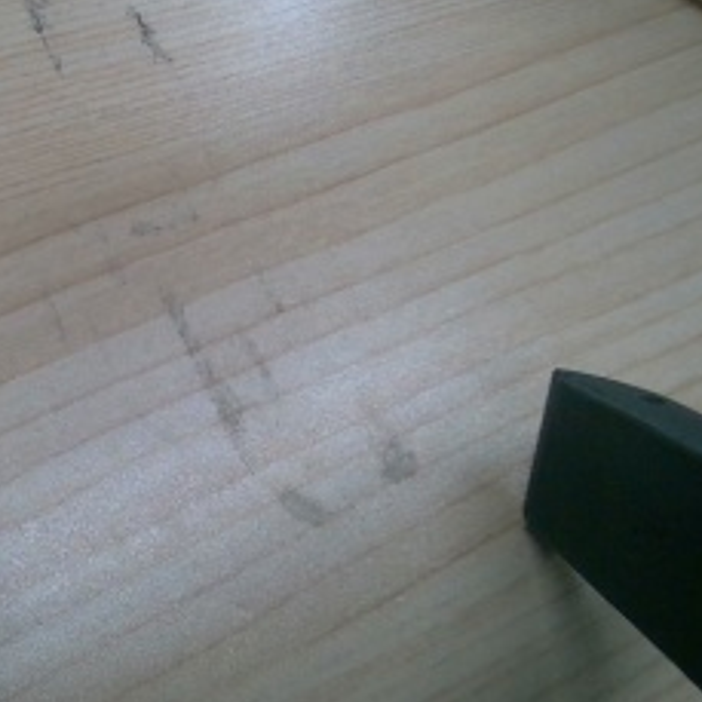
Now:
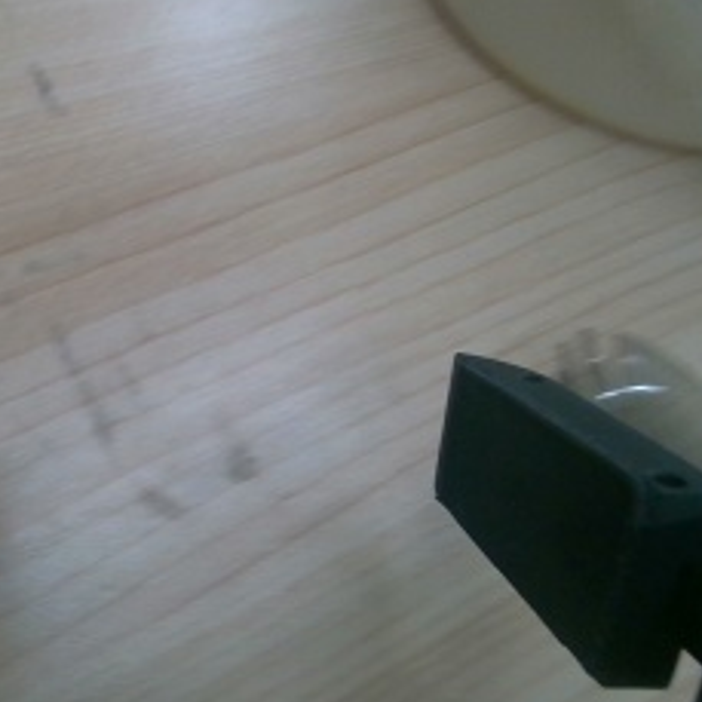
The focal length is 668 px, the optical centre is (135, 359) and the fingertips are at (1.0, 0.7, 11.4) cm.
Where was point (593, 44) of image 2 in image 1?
out of view
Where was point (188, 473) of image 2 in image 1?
[333, 470]
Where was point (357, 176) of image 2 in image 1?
[516, 124]
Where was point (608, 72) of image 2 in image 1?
out of view
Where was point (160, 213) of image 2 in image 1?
[284, 168]
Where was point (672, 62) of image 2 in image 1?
out of view
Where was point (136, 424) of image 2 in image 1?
[269, 411]
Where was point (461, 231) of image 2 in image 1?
[649, 186]
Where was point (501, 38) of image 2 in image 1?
out of view
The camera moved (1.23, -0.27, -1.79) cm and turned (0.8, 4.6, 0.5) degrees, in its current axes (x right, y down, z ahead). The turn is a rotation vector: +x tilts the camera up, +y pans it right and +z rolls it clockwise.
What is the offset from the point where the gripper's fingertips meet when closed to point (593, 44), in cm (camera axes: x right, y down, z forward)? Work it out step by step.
In image 1: out of view, so can't triangulate
Depth by eye ≈ 15.2 cm
Right of the camera ≈ 10.5 cm
Down from the camera ≈ -7.3 cm
From the fingertips = (right, down, depth) - fingertips = (10.5, -7.3, 15.2) - (1.0, 0.7, 11.4) = (9.5, -8.0, 3.8) cm
Would the fingertips close on that exact spot? no
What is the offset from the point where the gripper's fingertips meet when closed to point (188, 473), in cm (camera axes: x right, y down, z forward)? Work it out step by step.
In image 1: (333, 470)
Lens distortion: small
Without the rotation = (333, 470) rotated by (-0.8, -4.6, -0.5) degrees = (277, 476)
Shift in x = 277 - 188 = 89 px
Pixels from centre = 277 - 135 = 142 px
Depth = (focal length * move right - pixels from centre * move ahead) / shift = (668 * 1.23 - 142 * (-1.79)) / 89 = (821.64 - (-254.18)) / 89 = 1075.82 / 89 = 12.1 cm
Right of the camera = (x - centre x) * depth / focal length = (188 - 135) * 12.1 / 668 = 1.0 cm
Down from the camera = (y - centre y) * depth / focal length = (473 - 359) * 12.1 / 668 = 2.1 cm
From the fingertips = (right, down, depth) - fingertips = (1.0, 2.1, 12.1) - (1.0, 0.7, 11.4) = (0.0, 1.4, 0.7) cm
Would the fingertips close on that exact spot? maybe
